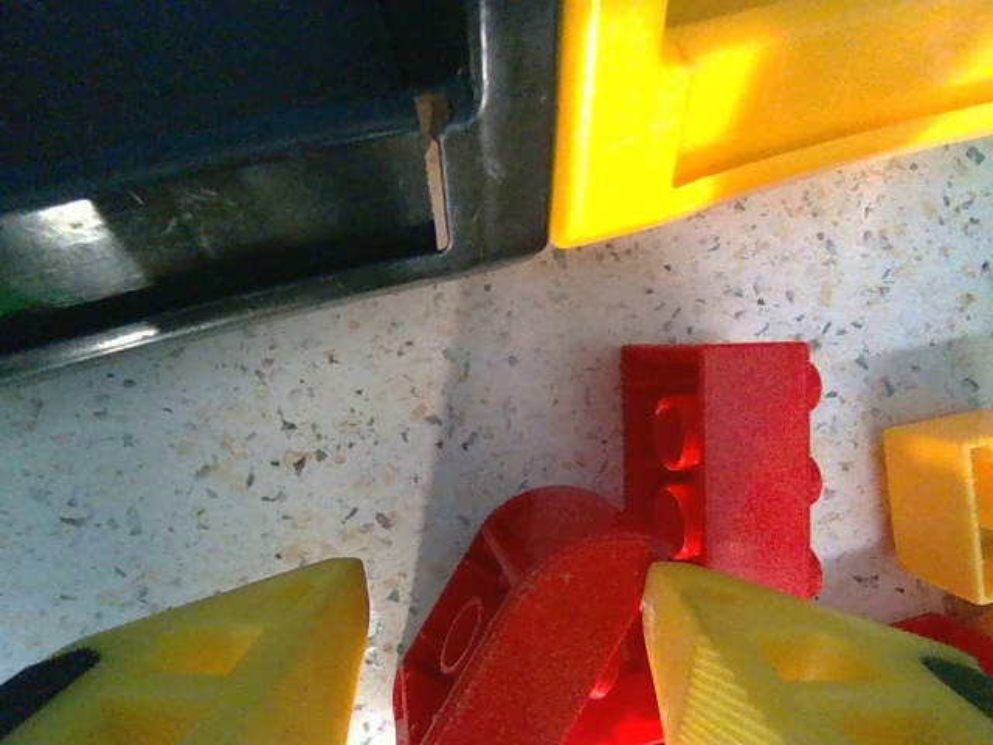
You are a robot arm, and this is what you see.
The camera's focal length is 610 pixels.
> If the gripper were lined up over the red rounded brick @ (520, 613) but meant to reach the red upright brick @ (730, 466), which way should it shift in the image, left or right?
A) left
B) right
B)
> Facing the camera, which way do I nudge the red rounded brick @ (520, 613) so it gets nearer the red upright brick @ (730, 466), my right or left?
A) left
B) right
A)
